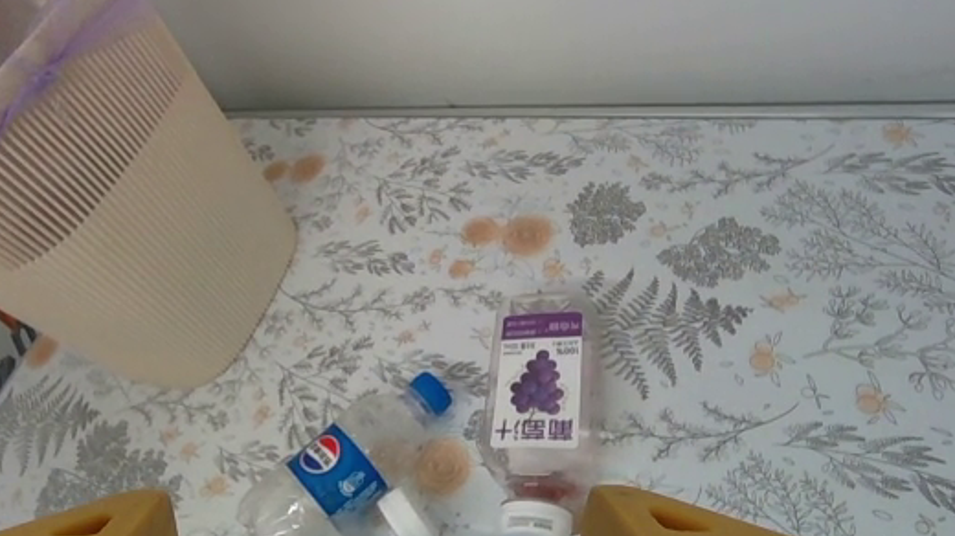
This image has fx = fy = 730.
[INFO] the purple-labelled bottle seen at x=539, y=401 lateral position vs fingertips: 9.9 centimeters right
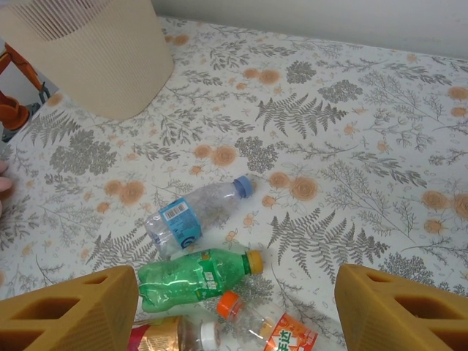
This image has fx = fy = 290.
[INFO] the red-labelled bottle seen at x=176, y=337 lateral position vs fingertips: 6.6 centimeters left
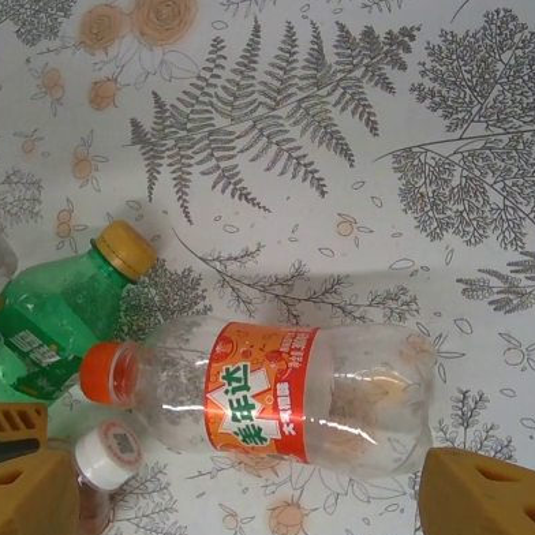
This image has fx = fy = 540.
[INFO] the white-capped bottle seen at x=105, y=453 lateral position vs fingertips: 6.6 centimeters left
